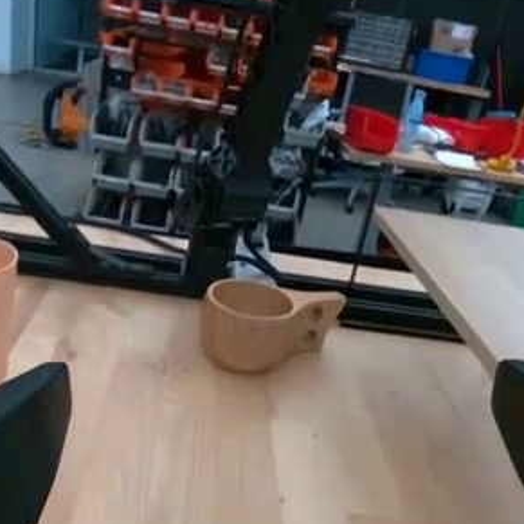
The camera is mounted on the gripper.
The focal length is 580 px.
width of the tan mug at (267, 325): 8 cm.
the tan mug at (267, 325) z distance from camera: 53 cm.
